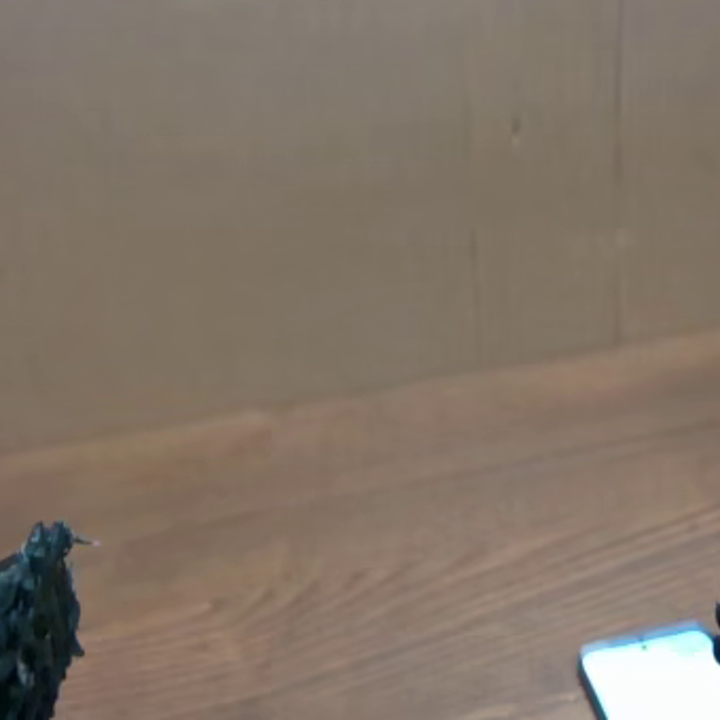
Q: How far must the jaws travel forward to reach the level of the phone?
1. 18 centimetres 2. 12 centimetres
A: 1
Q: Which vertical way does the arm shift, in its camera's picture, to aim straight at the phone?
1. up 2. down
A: 2
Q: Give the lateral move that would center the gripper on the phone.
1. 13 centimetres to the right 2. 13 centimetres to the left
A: 1
